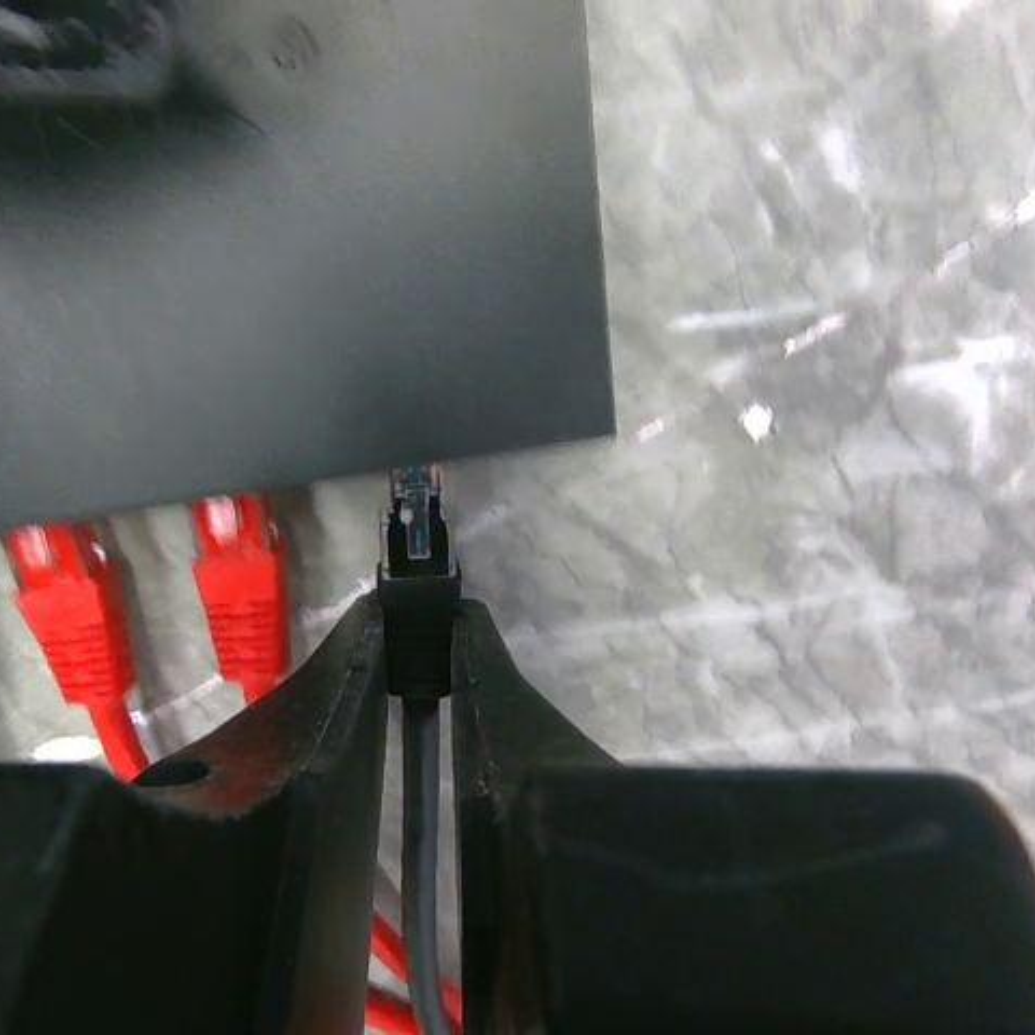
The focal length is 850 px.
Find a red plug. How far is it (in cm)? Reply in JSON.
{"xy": [72, 604], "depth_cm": 12.9}
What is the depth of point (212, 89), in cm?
10.0
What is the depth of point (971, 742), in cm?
16.9
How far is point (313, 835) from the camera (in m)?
0.070
